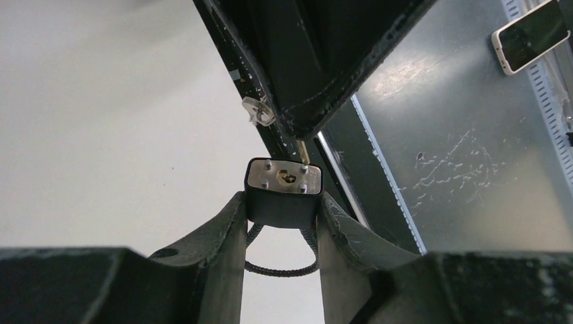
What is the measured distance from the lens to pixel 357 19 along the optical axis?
0.210 ft

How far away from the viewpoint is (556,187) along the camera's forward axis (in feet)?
1.785

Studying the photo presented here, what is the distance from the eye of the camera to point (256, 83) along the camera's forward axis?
0.380m

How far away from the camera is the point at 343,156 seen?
0.414 metres

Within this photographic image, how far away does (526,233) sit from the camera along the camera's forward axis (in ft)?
1.723

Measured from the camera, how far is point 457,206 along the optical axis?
47.7 cm

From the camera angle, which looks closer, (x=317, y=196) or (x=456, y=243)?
(x=317, y=196)

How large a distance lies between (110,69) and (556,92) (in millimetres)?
737

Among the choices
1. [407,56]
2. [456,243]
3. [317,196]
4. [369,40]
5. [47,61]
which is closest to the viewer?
[369,40]

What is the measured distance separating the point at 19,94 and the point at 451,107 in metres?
0.577

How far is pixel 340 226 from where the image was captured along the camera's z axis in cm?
9.7

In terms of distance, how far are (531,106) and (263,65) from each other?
62.7 cm

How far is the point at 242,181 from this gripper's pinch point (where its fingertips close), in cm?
23.9

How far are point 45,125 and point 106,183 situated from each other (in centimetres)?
8.8

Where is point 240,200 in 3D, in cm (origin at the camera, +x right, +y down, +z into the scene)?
(-2.1, 1.7, 12.7)

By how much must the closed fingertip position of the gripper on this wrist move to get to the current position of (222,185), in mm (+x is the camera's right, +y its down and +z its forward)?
(-82, 11, 224)

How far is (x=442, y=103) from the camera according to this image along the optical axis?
1.526 ft

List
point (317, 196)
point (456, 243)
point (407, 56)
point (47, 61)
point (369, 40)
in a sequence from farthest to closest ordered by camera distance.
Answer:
point (456, 243)
point (407, 56)
point (47, 61)
point (317, 196)
point (369, 40)

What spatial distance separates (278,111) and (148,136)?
0.297m

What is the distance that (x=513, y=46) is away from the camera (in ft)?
1.616

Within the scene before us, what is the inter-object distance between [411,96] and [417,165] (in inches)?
4.23

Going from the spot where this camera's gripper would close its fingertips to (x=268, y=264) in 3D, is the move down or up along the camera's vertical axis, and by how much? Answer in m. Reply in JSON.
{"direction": "down", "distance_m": 0.120}

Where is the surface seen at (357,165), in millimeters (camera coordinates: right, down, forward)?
(100, 3, 421)

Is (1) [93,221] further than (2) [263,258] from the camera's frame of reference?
No

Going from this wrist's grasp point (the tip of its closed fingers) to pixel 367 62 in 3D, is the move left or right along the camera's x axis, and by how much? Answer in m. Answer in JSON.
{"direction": "right", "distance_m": 0.021}

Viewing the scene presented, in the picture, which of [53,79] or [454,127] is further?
[454,127]

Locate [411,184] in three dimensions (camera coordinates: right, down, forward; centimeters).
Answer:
(19.1, 3.4, 45.0)
